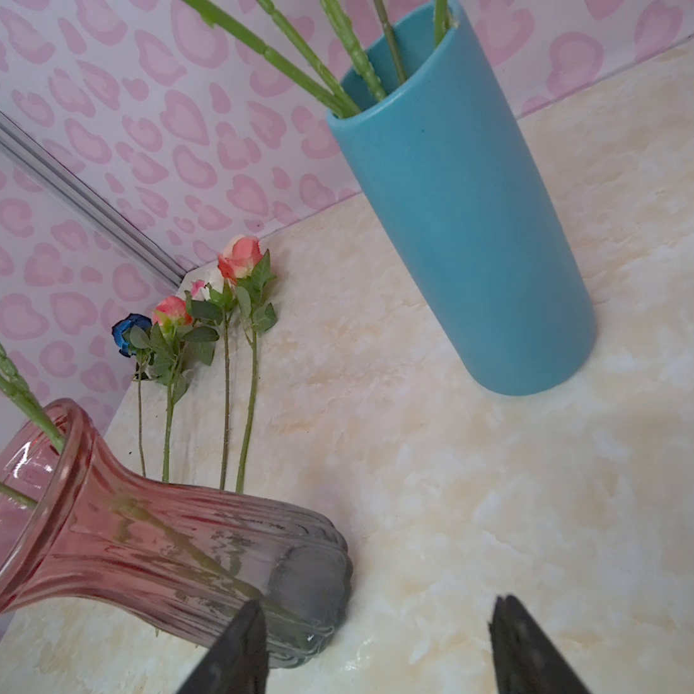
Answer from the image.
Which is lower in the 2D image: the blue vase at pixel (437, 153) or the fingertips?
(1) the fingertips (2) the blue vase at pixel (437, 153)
(1)

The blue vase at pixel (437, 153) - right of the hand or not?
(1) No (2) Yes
(2)

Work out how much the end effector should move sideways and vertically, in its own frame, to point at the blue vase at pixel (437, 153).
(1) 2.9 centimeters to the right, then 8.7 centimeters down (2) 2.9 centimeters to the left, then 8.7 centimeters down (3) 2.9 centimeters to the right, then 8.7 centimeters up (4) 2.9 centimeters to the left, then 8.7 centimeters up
(3)

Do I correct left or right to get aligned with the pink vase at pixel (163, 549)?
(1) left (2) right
(1)

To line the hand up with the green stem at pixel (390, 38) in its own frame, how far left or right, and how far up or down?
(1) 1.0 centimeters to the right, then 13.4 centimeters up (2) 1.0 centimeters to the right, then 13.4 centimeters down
(1)

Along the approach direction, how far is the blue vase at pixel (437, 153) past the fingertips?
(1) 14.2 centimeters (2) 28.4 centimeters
(1)

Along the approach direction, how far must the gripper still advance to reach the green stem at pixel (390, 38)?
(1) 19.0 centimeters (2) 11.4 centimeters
(1)

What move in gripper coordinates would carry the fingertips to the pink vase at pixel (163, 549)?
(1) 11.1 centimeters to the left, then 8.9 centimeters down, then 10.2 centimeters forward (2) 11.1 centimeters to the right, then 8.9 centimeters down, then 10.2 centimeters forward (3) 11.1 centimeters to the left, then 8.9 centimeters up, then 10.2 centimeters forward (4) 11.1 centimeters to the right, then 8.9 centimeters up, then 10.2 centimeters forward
(1)

